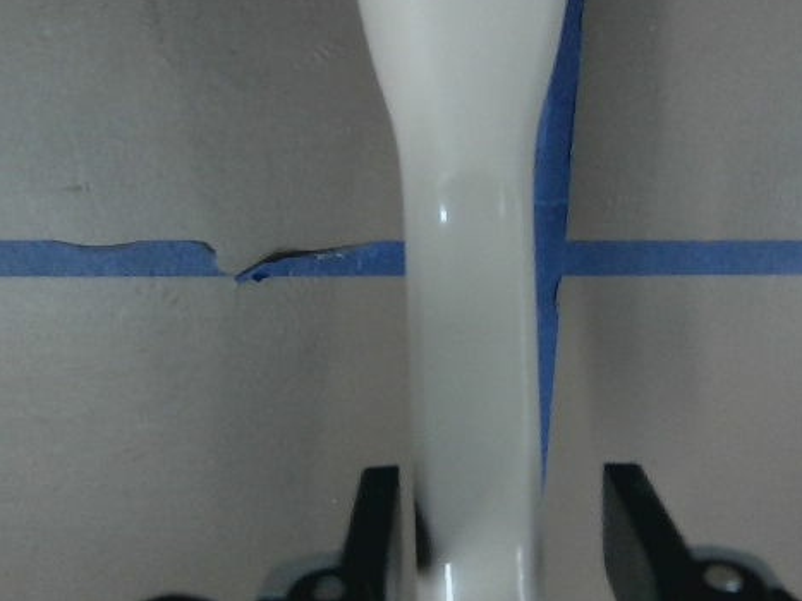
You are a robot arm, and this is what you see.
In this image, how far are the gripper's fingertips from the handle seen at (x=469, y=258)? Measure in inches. 2.3 in
